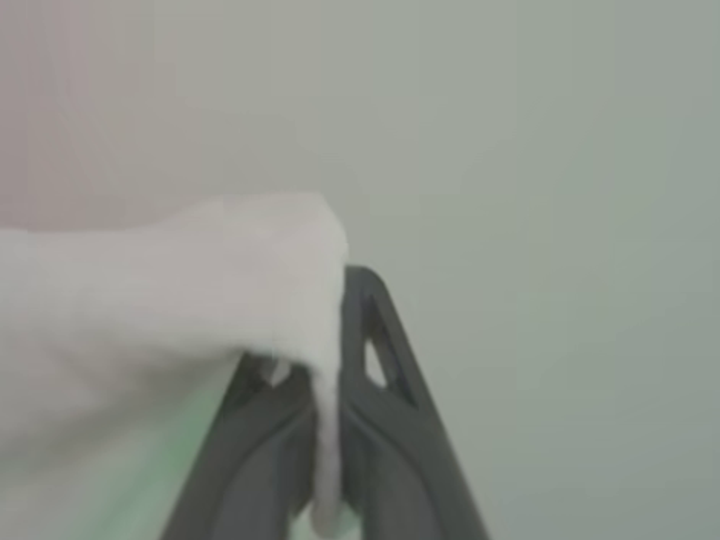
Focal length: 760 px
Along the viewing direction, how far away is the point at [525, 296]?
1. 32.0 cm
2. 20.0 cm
2
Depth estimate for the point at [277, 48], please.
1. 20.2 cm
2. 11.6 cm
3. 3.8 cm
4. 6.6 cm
1
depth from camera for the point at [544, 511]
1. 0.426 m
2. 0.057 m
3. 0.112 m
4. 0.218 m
4
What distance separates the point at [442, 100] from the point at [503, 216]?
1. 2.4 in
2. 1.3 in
2
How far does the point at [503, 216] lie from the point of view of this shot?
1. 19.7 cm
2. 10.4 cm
1
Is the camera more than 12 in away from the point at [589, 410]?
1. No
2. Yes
1
